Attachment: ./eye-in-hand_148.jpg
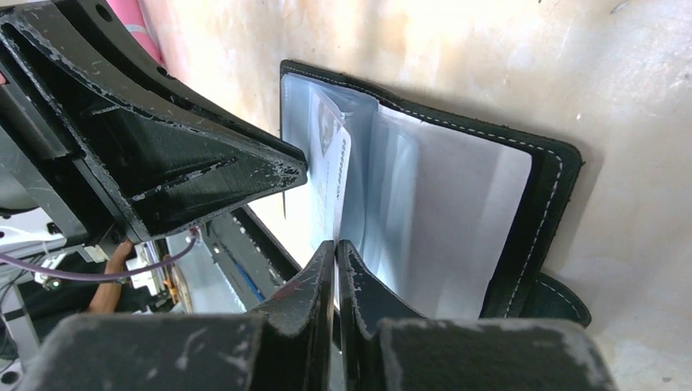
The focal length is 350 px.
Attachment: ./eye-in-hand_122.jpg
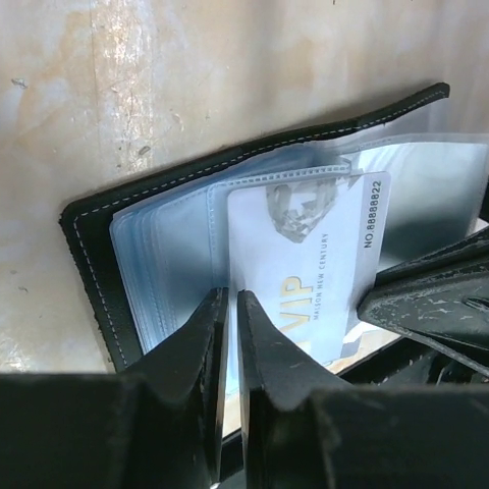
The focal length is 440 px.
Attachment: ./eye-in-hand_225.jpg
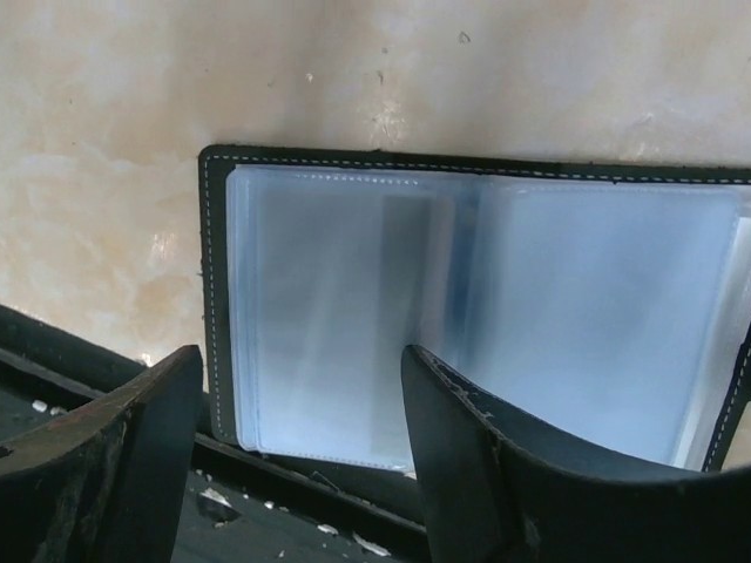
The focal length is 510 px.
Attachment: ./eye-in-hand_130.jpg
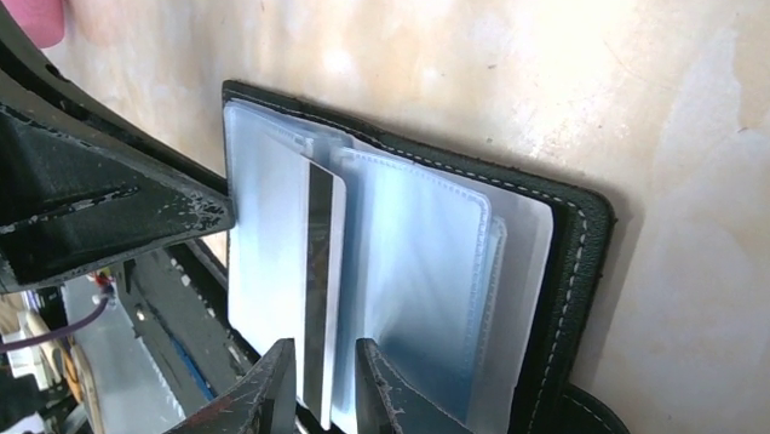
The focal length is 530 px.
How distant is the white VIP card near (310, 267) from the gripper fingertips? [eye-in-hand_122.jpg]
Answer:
3.2 centimetres
